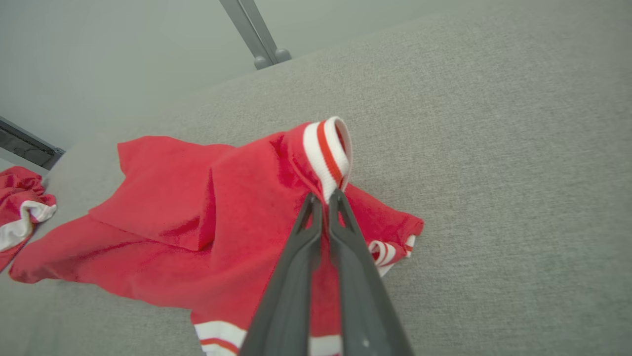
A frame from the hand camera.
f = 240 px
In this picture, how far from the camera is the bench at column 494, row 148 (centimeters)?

about 18.8 cm

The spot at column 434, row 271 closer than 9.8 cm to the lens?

nope

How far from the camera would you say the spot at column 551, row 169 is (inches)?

about 6.6 in

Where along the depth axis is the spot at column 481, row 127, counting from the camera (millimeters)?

about 201 mm

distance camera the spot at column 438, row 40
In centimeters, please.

about 27.9 cm

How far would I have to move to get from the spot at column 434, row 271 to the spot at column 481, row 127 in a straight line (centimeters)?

about 12.7 cm

